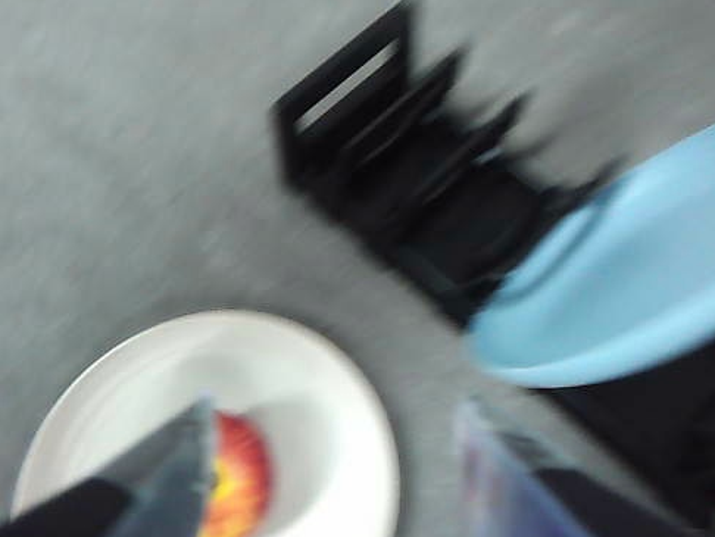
**Which way should the gripper move sideways to bump into the apple, left or right, from the camera's view?**
left

**To bring the apple and the gripper together by moving only the gripper, which way should it go in the camera view: right or left?**
left

**After a pan to centre the blue plate near (683, 249) that goes twice as far as needed, on which side of centre does the blue plate near (683, 249) end up, left or right?**
left

